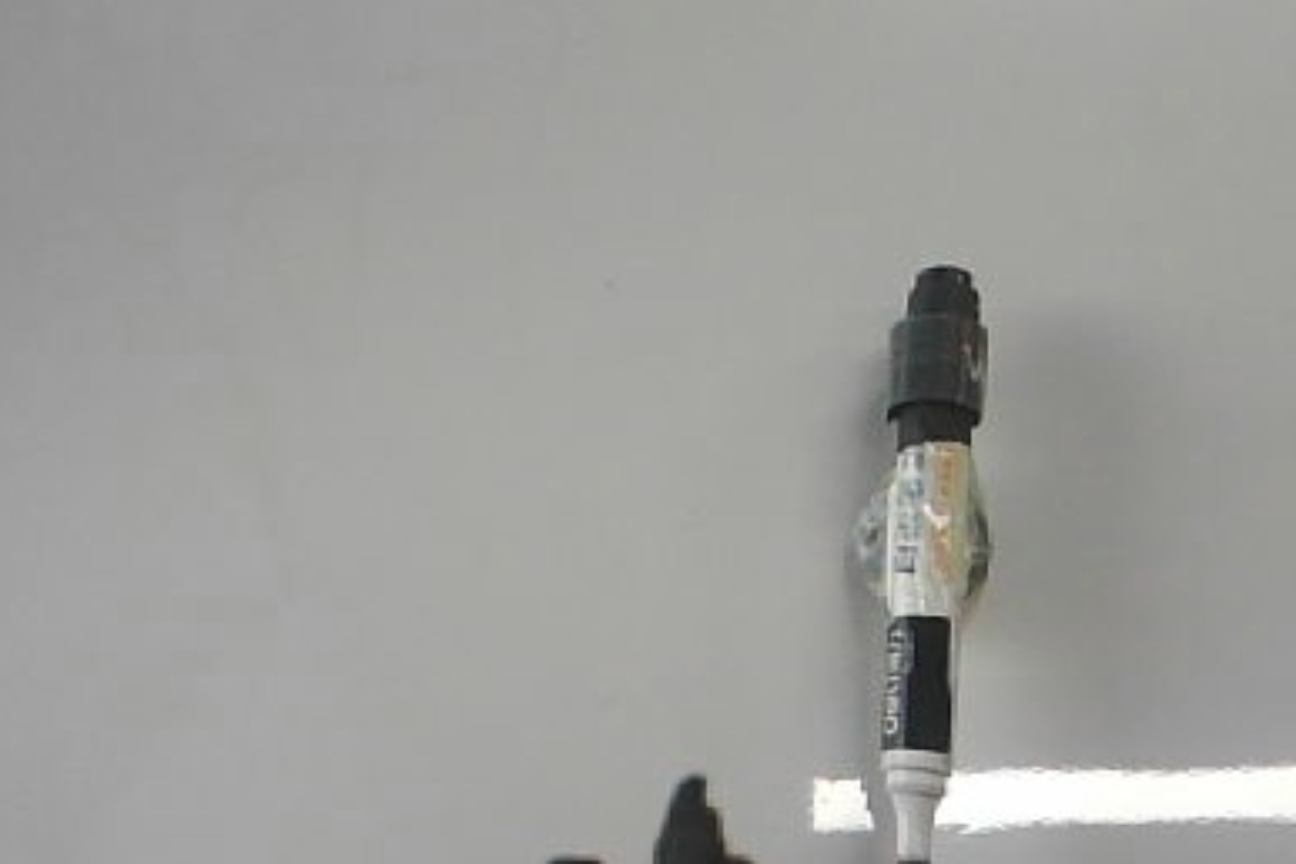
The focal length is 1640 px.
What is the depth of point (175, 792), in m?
0.36
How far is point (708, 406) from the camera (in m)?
0.38
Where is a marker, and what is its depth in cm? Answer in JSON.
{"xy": [939, 343], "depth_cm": 34.3}
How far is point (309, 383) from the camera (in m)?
0.38
